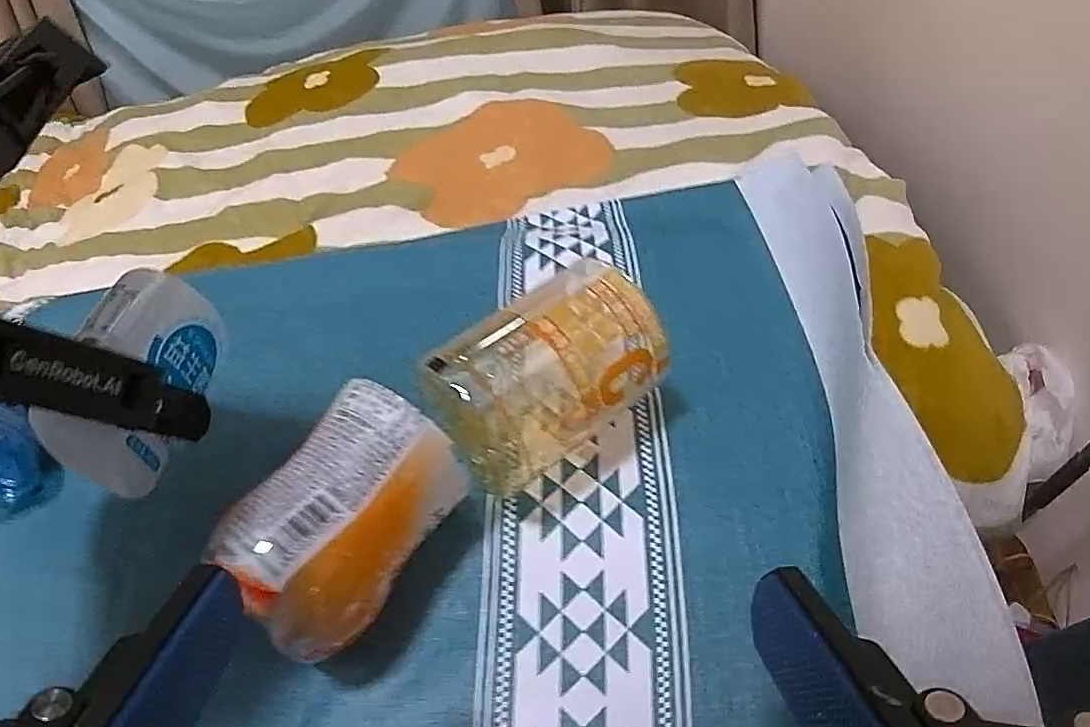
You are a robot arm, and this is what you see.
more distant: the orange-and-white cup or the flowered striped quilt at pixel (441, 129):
the flowered striped quilt
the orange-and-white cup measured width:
2.0 inches
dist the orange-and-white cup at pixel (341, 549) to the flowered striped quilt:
30.0 inches
